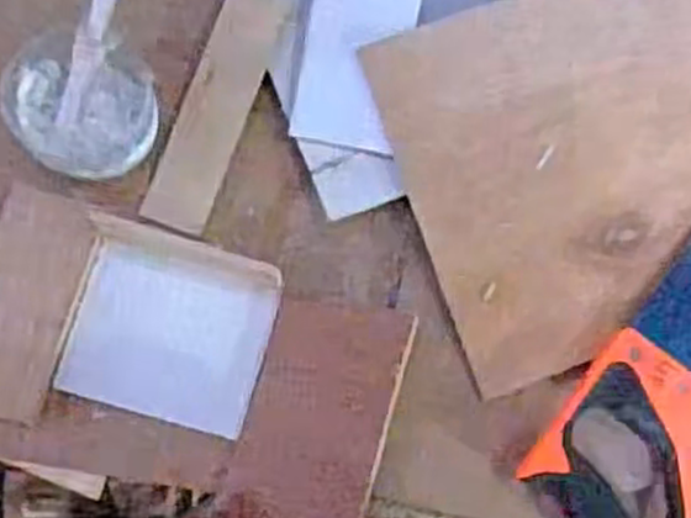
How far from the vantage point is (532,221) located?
2.105 feet

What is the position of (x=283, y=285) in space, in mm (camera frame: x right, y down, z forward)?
(-41, 18, 651)

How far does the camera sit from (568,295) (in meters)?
0.630

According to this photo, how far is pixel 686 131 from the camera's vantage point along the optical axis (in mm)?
639

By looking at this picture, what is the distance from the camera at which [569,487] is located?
60.0 cm

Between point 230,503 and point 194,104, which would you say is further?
point 194,104

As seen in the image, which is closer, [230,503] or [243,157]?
[230,503]

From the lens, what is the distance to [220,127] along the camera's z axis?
0.665 metres

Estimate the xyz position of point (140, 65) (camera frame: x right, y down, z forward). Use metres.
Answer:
(-0.132, -0.124, 0.659)

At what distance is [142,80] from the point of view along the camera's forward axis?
0.658 metres

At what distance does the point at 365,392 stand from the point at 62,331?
198 mm

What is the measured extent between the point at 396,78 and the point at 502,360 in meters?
0.203

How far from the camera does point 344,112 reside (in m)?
0.666

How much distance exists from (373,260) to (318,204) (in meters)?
0.053

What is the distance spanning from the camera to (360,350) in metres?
0.641

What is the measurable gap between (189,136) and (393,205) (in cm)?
14.2

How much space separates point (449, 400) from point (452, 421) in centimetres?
1.4

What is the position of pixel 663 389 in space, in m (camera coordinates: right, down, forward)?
(0.207, 0.084, 0.603)

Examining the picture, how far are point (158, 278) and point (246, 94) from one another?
0.138 meters

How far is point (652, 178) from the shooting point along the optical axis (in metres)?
0.635
